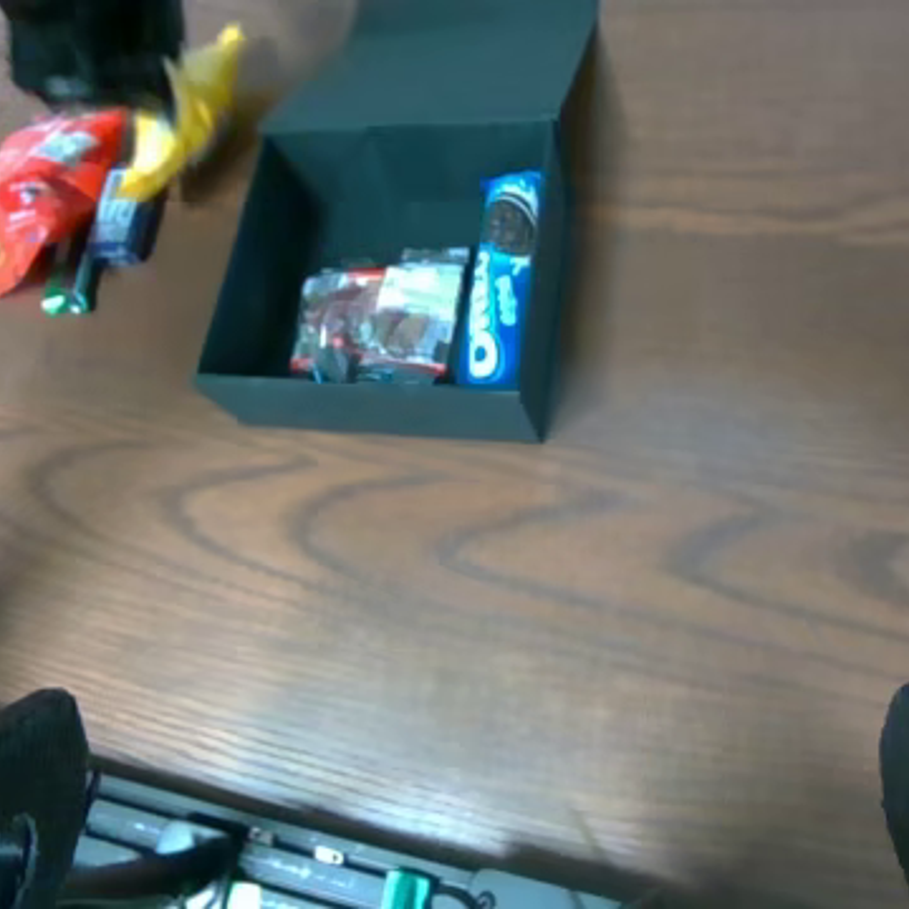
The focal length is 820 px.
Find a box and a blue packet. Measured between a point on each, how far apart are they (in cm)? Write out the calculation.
Box: pixel (425, 114), depth ≈ 51.1 cm
Blue packet: pixel (498, 291), depth ≈ 49.2 cm
Offset across the image ≈ 12.3 cm
Depth offset = 51.1 − 49.2 = 1.9 cm
Distance = √(offset across the image² + depth offset²) = √(12.3² + 1.9²) = 12.4 cm
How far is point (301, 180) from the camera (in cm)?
57.3
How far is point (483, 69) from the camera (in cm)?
56.1
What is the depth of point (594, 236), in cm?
54.3
